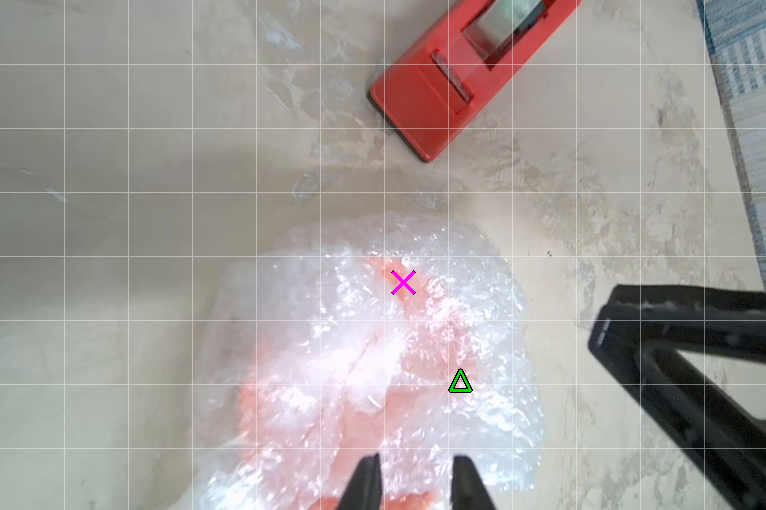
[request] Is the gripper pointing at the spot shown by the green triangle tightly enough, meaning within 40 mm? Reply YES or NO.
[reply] NO.
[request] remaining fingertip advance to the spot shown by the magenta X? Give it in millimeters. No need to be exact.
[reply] 91 mm.
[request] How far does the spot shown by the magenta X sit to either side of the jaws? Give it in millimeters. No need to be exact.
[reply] 9 mm to the left.
